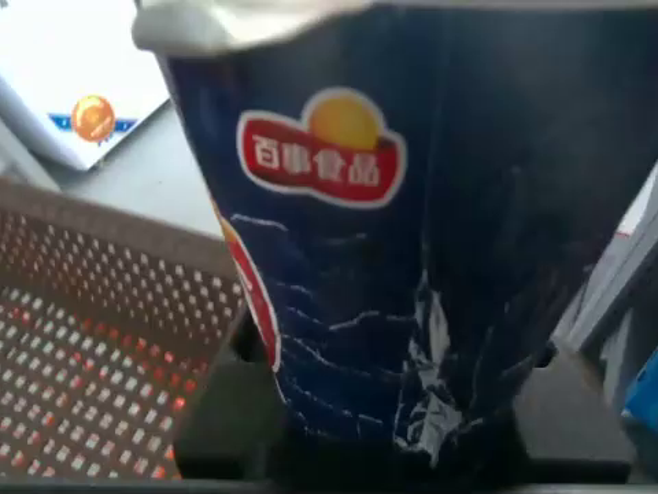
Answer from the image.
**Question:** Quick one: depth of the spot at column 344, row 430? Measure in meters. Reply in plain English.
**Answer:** Its depth is about 0.062 m.

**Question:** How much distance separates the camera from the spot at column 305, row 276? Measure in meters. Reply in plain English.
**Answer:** The camera is 0.048 m from the spot at column 305, row 276.

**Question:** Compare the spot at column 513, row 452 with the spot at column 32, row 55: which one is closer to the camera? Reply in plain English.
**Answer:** The spot at column 513, row 452 is closest.

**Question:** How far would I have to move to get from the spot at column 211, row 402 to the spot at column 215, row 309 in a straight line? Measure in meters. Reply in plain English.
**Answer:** Around 0.175 m, point to point.

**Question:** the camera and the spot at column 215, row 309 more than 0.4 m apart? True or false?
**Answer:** False.

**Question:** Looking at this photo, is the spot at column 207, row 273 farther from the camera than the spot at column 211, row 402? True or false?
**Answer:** True.

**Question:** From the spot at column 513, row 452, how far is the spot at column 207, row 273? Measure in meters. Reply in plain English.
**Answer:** They're about 0.184 m apart.

